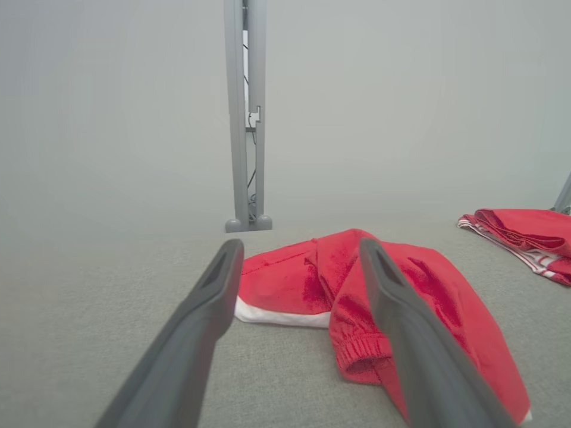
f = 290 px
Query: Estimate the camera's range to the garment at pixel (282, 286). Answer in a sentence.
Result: The garment at pixel (282, 286) sits 262 mm from the camera.
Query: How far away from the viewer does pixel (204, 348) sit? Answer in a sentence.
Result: From the lens, pixel (204, 348) is about 71 mm away.
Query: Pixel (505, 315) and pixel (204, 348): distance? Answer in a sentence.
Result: As the crow flies, pixel (505, 315) to pixel (204, 348) is 313 mm.
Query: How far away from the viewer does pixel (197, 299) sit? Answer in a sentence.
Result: From the viewpoint of this photo, pixel (197, 299) is 78 mm away.
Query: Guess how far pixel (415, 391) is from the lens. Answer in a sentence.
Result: Pixel (415, 391) has a depth from the camera of 61 mm.
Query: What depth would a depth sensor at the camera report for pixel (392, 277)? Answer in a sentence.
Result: The camera sees pixel (392, 277) at a depth of 83 mm.
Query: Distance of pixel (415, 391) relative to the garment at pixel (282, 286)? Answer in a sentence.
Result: distance from the garment at pixel (282, 286) to pixel (415, 391) is roughly 205 mm
